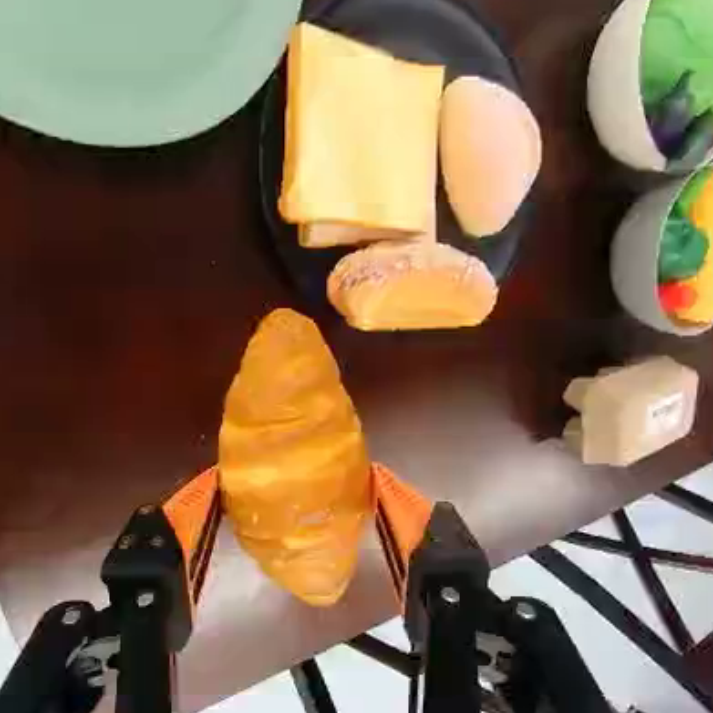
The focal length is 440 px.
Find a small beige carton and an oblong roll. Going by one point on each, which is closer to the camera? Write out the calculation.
Small beige carton: at (640, 414), depth ~ 44.0 cm
Oblong roll: at (411, 289), depth ~ 30.6 cm
Comparison: 30.6 < 44.0
Closer to the camera: oblong roll
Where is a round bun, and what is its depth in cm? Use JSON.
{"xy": [489, 155], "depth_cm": 31.0}
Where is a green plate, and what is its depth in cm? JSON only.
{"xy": [75, 26], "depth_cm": 23.7}
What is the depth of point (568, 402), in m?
0.483
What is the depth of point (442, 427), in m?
0.426
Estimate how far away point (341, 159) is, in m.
0.281
